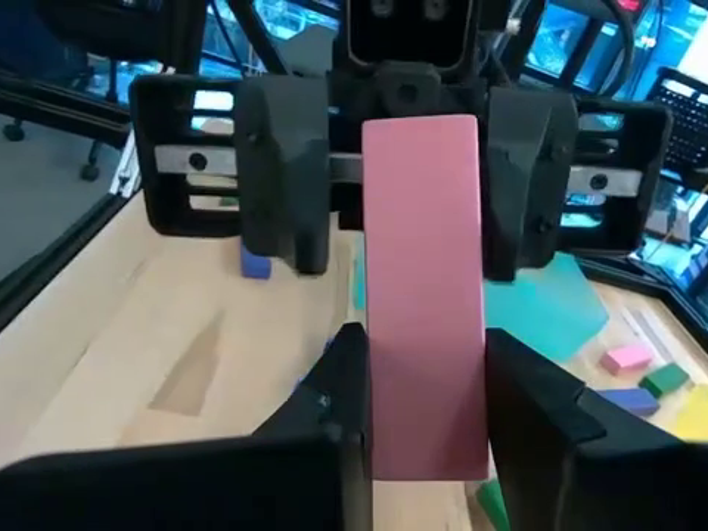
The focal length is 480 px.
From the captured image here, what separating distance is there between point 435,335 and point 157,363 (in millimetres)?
291

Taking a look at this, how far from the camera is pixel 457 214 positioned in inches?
3.90

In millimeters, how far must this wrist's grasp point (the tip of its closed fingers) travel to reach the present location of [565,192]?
73

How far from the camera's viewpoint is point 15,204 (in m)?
1.839

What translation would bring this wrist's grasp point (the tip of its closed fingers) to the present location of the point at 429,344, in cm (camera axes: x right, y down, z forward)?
(-0.6, -0.2, -1.0)

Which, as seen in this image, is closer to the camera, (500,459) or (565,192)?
(500,459)

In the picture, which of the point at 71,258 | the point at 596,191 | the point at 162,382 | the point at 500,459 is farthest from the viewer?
the point at 71,258

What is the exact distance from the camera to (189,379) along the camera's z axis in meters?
0.337

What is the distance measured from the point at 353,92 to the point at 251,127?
0.044 m

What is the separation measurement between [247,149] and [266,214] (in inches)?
0.77

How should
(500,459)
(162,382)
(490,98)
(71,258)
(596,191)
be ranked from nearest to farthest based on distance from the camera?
(500,459) → (490,98) → (596,191) → (162,382) → (71,258)

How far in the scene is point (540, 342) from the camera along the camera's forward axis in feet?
1.510

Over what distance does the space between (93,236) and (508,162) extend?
1.358 feet

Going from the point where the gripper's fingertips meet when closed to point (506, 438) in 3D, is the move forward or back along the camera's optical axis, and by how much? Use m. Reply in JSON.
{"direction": "back", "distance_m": 0.028}

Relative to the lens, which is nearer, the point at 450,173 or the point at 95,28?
the point at 450,173

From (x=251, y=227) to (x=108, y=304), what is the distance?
273 millimetres

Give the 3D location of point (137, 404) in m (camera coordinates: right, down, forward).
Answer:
(-0.133, 0.086, 0.310)

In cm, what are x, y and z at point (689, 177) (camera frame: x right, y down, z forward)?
(161.2, -42.3, 213.8)

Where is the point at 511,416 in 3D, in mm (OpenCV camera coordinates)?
(26, 25, 78)

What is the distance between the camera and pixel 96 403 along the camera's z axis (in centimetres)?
30.4

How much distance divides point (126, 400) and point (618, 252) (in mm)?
292

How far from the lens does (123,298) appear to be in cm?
38.4

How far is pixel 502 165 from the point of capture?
0.116 m

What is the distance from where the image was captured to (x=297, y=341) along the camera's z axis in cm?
39.8

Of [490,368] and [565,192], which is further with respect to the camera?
[565,192]

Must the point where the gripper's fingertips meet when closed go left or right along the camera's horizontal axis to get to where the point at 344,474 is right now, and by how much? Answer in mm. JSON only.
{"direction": "left", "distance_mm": 22}

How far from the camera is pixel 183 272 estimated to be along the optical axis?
1.413ft
